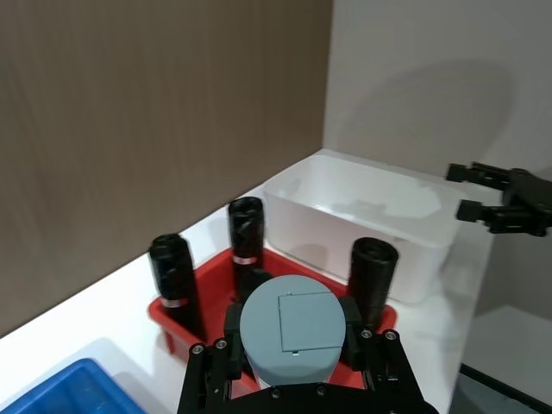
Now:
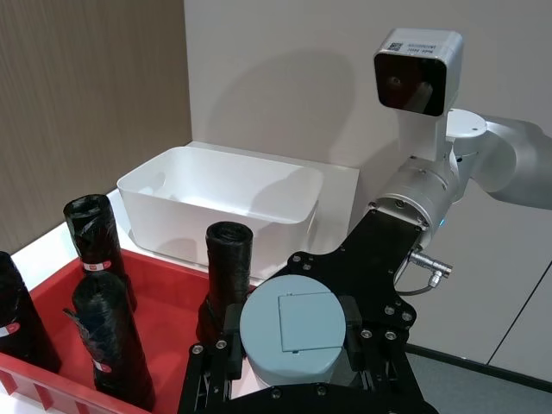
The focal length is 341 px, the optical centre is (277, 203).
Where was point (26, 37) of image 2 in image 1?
[206, 57]
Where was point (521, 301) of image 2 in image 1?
out of view
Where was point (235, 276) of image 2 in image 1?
[375, 293]
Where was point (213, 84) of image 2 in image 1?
[350, 94]
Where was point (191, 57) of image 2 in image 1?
[332, 68]
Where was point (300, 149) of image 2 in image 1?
[435, 165]
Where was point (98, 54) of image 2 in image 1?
[255, 68]
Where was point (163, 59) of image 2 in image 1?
[307, 71]
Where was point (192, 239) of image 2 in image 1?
[324, 246]
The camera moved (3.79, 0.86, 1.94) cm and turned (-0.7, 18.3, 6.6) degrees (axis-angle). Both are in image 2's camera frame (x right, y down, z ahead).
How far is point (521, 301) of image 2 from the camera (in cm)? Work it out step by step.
Same point in image 1: out of view, so can't triangulate
Estimated depth ≈ 101.1 cm
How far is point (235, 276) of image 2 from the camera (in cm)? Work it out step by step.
Same point in image 1: (375, 293)
Lens distortion: small
With the camera's turn undone = (375, 293) rotated by (0.7, -18.3, -6.6) degrees = (273, 280)
Parallax in x = 273 − 235 = 38 px
Pixels from centre = 273 − 277 = -4 px
Depth = (focal length × move right − pixels from centre × move ahead) / parallax = (341 × 3.79 − (-4) × 1.94) / 38 = (1292.39 − (-7.76)) / 38 = 1300.15 / 38 = 34.2 cm
